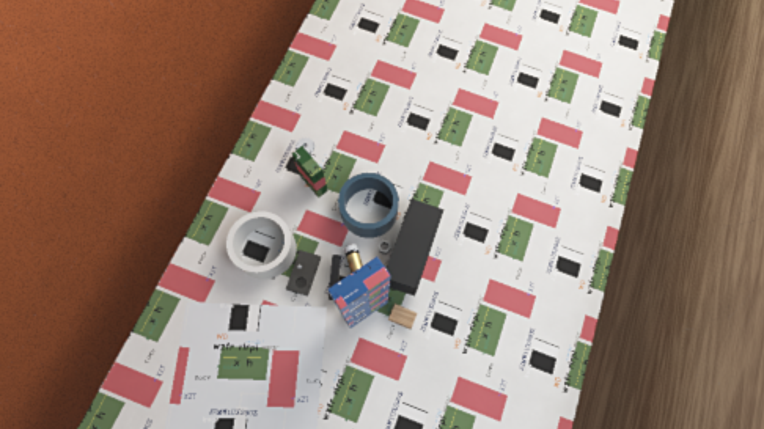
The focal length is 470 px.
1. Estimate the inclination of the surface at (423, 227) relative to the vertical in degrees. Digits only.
90
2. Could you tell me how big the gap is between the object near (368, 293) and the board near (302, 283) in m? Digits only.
0.057
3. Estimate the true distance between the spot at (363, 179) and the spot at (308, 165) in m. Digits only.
0.092
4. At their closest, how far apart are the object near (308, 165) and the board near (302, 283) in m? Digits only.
0.094
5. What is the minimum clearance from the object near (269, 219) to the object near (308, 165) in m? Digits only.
0.071
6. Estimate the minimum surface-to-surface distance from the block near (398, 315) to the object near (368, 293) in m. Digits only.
0.011
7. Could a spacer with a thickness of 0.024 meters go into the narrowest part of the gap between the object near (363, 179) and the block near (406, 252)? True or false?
false
